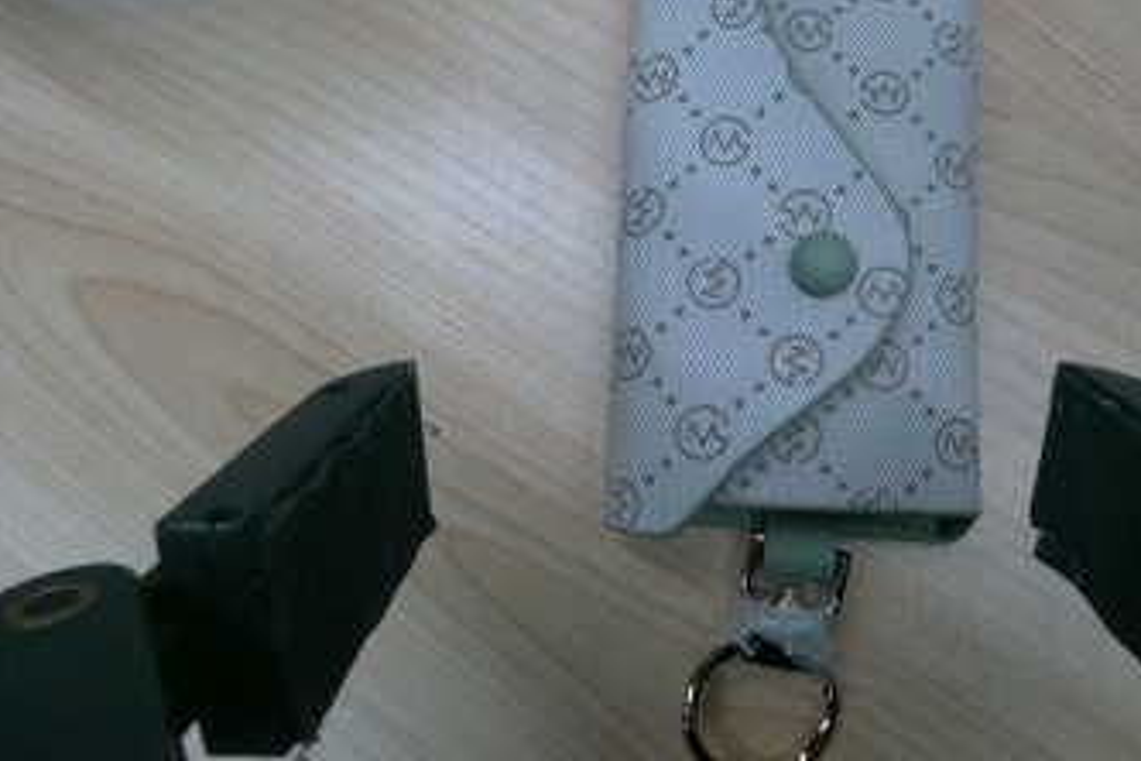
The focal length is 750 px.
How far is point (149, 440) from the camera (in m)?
0.142
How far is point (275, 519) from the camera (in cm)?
6.4
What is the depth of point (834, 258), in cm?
11.9
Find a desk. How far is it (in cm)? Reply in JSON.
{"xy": [200, 282], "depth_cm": 14.6}
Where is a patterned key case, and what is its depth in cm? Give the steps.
Location: (800, 248)
Endpoints: (620, 235), (976, 243)
Span in pixels = sqrt((976 - 620)^2 + (243 - 235)^2) = 356 px
Real span: about 6.2 cm
Distance = focal length * real span / span in pixels = 750 * 6.2 / 356 = 13.1 cm
